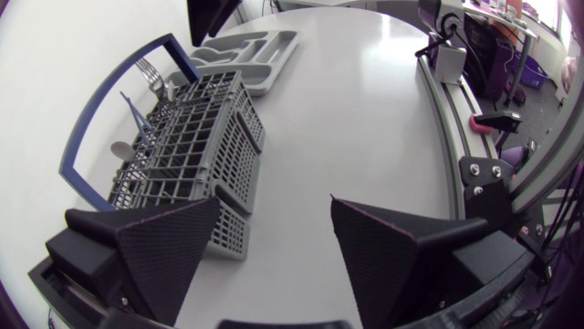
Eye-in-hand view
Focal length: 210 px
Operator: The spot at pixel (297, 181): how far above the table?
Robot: 0.0 centimeters
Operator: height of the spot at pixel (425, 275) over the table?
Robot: 18.3 centimeters
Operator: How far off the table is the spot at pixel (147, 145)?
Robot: 12.0 centimeters
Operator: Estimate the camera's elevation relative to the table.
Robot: 23.9 centimeters
